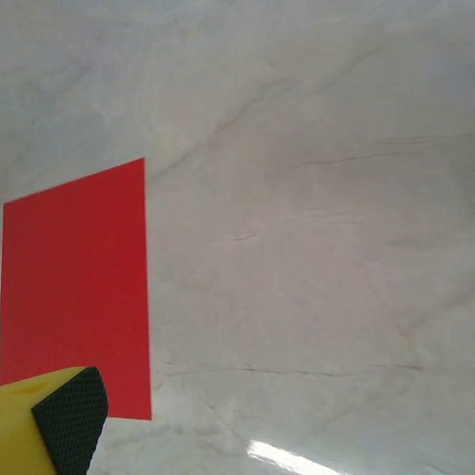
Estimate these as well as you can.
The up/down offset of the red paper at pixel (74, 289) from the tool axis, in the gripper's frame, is 10.5 cm down.
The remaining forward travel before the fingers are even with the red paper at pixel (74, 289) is 19.8 cm.
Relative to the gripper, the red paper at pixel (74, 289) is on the left.
